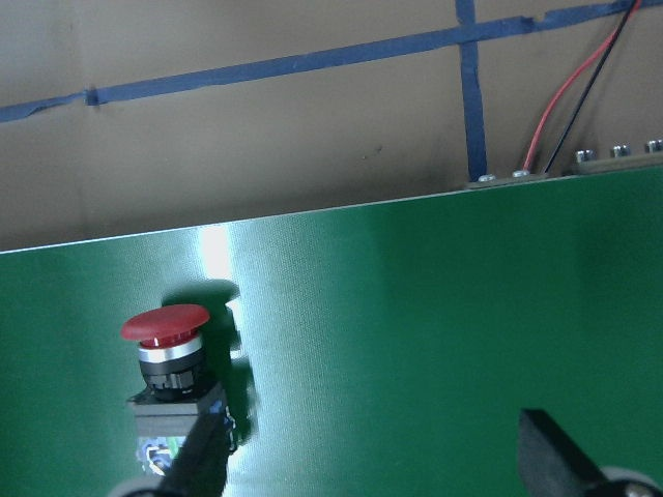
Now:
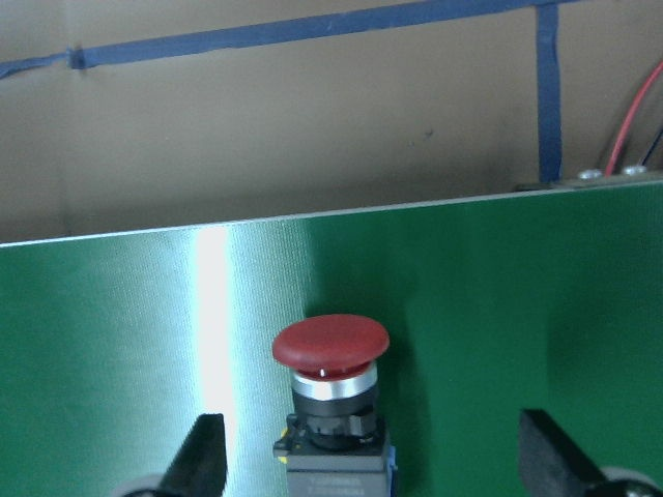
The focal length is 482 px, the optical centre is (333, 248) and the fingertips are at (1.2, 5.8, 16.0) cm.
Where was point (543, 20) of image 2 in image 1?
[466, 55]
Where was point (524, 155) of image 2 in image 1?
[457, 165]
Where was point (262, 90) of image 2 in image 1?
[242, 118]
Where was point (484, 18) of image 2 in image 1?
[418, 55]
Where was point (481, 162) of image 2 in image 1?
[422, 171]
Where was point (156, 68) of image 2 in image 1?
[156, 103]
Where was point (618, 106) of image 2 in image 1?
[530, 122]
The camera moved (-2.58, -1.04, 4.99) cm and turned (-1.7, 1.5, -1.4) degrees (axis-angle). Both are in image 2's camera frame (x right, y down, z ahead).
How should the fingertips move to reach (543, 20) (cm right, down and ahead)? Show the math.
In image 1: (466, 55)
Lens distortion: small
Without the rotation = (466, 55) rotated by (1.7, -1.5, 1.4) degrees = (459, 43)
Shift in x = 459 - 543 = -84 px
Pixels from centre = 459 - 333 = 126 px
Depth = (focal length * move right - pixels from centre * move ahead) / shift = (482 * (-2.58) - 126 * 4.99) / (-84) = (-1243.56 - 628.74) / (-84) = -1872.3 / (-84) = 22.3 cm
Right of the camera = (x - centre x) * depth / focal length = (543 - 333) * 22.3 / 482 = 9.7 cm
Down from the camera = (y - centre y) * depth / focal length = (20 - 248) * 22.3 / 482 = -10.5 cm
Offset = (right, down, depth) - fingertips = (9.7, -10.5, 22.3) - (1.2, 5.8, 16.0) = (8.5, -16.3, 6.3) cm
If I closed now, would that point be between the fingertips? no
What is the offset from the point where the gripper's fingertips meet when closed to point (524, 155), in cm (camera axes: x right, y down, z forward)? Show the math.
In image 1: (457, 165)
Lens distortion: small
Without the rotation = (457, 165) rotated by (1.7, -1.5, 1.4) degrees = (446, 154)
Shift in x = 446 - 524 = -78 px
Pixels from centre = 446 - 333 = 113 px
Depth = (focal length * move right - pixels from centre * move ahead) / shift = (482 * (-2.58) - 113 * 4.99) / (-78) = (-1243.56 - 563.87) / (-78) = -1807.43 / (-78) = 23.2 cm
Right of the camera = (x - centre x) * depth / focal length = (524 - 333) * 23.2 / 482 = 9.2 cm
Down from the camera = (y - centre y) * depth / focal length = (155 - 248) * 23.2 / 482 = -4.5 cm
Offset = (right, down, depth) - fingertips = (9.2, -4.5, 23.2) - (1.2, 5.8, 16.0) = (8.0, -10.3, 7.2) cm
If I closed now, would that point be between the fingertips? no
